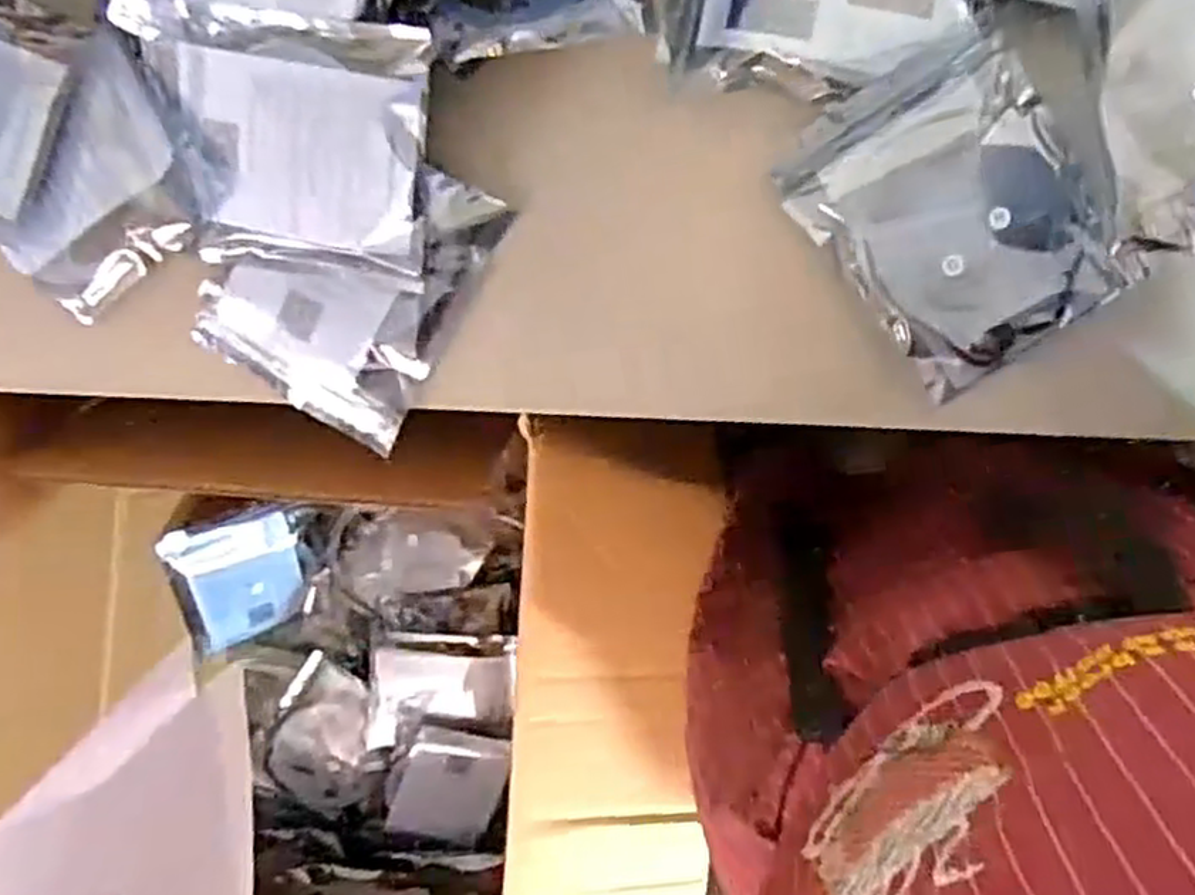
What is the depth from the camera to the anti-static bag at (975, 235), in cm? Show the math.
Edge pixels: (795, 222), (1074, 51)
Actual size across the view ≈ 15.7 cm
Size in the image = sqrt((1074 - 795)^2 + (222 - 51)^2) = 327 px
Focal length ≈ 930 px
Depth = focal length * actual size / size in the image = 930 * 15.7 / 327 = 44.7 cm
